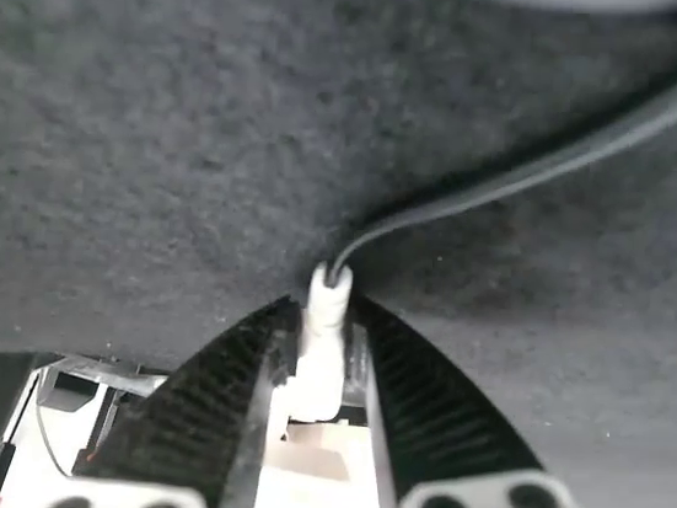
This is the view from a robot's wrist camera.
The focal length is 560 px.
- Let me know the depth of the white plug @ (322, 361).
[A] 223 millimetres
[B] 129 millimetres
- [B] 129 millimetres
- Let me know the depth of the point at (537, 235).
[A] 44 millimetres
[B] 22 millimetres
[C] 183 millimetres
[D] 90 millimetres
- [D] 90 millimetres
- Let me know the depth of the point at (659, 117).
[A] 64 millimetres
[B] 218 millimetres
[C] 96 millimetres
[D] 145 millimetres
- [A] 64 millimetres
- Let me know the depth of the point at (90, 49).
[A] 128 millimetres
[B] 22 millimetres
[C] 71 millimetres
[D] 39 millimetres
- [C] 71 millimetres
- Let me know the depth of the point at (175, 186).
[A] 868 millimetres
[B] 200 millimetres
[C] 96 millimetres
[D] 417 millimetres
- [C] 96 millimetres
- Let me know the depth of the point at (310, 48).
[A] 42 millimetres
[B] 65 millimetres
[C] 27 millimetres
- [B] 65 millimetres
